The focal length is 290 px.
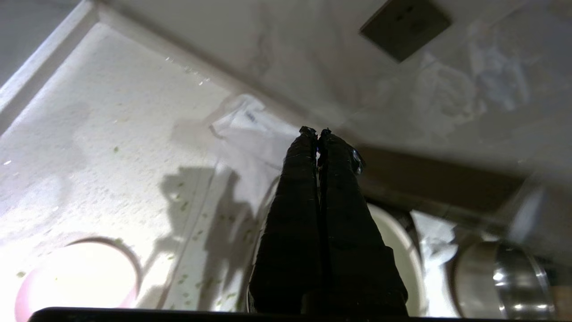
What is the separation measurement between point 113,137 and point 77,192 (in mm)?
95

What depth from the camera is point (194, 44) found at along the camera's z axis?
0.53 meters

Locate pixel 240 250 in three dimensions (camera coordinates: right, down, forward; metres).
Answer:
(-0.076, 0.143, 0.488)

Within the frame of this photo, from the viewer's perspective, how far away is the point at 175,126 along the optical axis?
502mm

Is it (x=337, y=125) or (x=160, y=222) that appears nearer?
(x=160, y=222)

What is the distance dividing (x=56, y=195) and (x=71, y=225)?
0.147 ft

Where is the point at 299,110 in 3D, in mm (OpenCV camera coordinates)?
(29, -117, 631)

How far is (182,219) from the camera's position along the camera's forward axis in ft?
1.51

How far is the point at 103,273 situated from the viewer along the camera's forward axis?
1.254 ft

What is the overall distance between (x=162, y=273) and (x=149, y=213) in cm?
8.9

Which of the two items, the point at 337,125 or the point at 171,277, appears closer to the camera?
the point at 171,277

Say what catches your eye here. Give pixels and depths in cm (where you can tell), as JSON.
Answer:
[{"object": "bowl", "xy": [76, 277], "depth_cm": 36.5}, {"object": "pot", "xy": [398, 250]}]

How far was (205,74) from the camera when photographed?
0.57 meters

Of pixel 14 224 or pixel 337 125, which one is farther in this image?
pixel 337 125

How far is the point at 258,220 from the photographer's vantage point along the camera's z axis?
52.1 centimetres

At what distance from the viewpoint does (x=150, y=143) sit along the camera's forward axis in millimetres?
470

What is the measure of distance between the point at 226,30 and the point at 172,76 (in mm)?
132

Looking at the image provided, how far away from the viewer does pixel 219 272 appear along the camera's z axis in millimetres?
461
